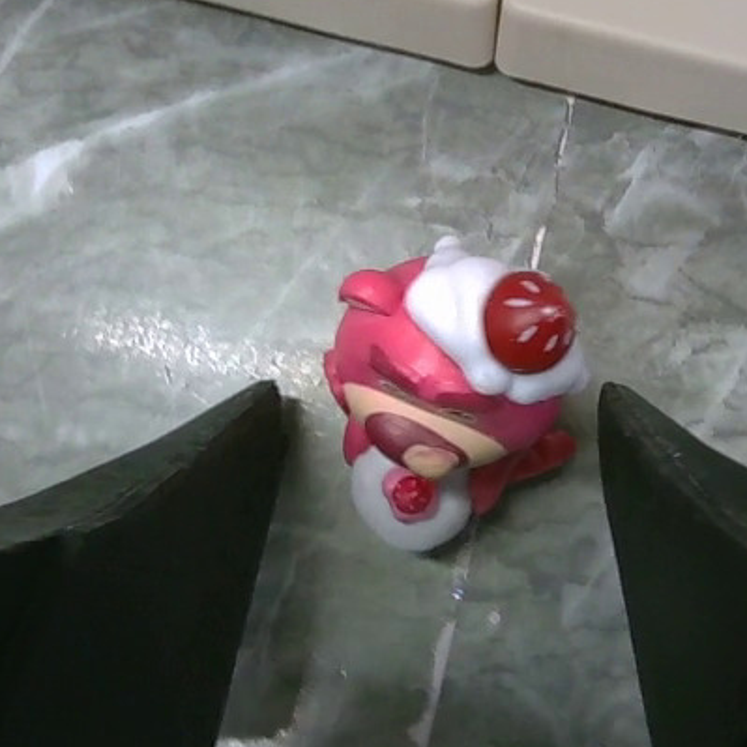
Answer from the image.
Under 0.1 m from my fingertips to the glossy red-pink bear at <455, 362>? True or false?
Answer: True.
